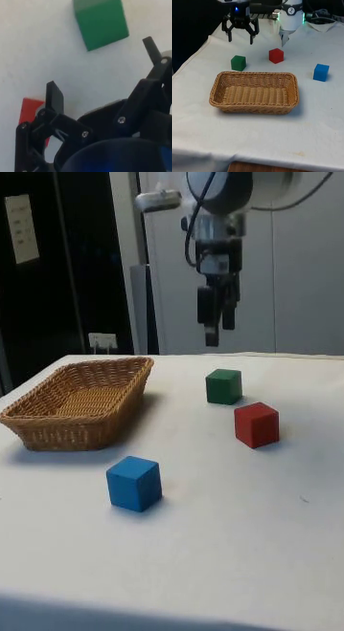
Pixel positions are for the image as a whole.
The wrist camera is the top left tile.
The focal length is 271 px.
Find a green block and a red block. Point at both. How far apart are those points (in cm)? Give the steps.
Green block: pixel (101, 19), depth ~ 29.0 cm
Red block: pixel (28, 113), depth ~ 42.6 cm
Gap across the image ~ 14.1 cm
Depth gap = 42.6 - 29.0 = 13.6 cm
Distance = sqrt(gap across the image**2 + depth gap**2) = sqrt(14.1**2 + 13.6**2) = 19.6 cm
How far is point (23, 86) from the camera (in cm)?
40.2
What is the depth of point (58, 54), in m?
0.371
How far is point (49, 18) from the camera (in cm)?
34.0
